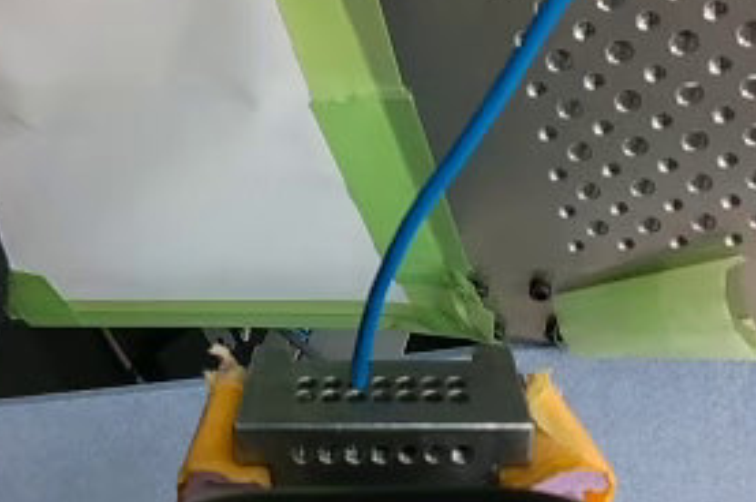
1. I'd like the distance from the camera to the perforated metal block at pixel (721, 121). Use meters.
It's 0.29 m away.
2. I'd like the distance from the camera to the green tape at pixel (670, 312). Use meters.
It's 0.35 m away.
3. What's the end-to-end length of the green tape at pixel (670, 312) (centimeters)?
My estimate is 8 cm.
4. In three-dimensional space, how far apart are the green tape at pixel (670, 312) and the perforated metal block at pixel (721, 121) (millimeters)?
91 mm or so.
